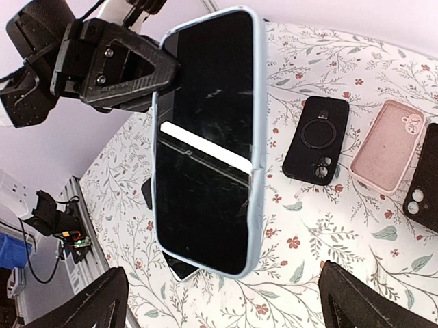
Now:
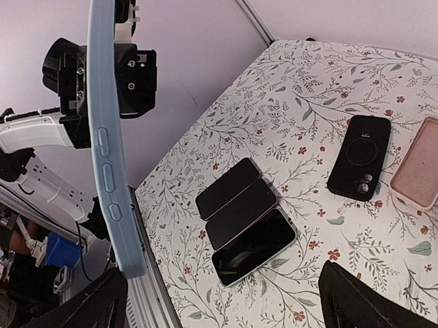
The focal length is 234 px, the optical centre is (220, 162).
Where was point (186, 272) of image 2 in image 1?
[137, 268]
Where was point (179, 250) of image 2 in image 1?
[128, 243]
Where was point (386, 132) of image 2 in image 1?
[344, 114]
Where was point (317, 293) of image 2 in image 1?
[279, 285]
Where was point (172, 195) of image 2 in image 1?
[117, 184]
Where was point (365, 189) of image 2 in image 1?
[324, 173]
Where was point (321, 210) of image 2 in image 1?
[277, 196]
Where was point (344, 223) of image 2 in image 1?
[302, 208]
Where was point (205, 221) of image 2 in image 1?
[152, 211]
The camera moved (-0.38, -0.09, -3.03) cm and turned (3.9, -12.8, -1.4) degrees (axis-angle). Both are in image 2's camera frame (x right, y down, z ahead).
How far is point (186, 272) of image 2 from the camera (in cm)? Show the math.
In image 1: (137, 268)
Lens distortion: too large to triangulate
Depth ≈ 41.3 cm
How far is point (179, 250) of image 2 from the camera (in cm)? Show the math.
In image 1: (128, 243)
Lens distortion: too large to triangulate
Depth ≈ 45.7 cm
